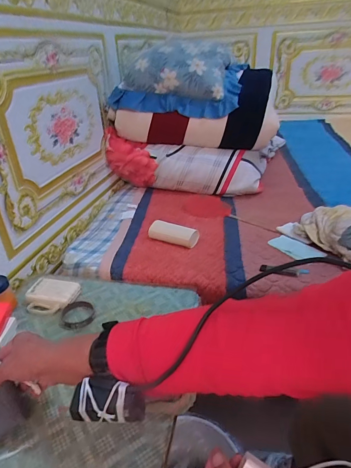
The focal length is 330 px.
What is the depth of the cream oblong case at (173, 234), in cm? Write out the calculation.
Edge pixels: (149, 227), (198, 240)
Real size ≈ 13.2 cm
Size in the image = √((198 - 149)² + (240 - 227)²) = 51 px
Distance = focal length × real size / size in the image = 330 × 13.2 / 51 = 85.4 cm
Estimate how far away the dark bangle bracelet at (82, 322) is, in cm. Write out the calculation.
Edge pixels: (60, 315), (95, 315)
Real size ≈ 6.7 cm
Size in the image = 95 - 60 = 35 px
Distance = focal length × real size / size in the image = 330 × 6.7 / 35 = 63.2 cm
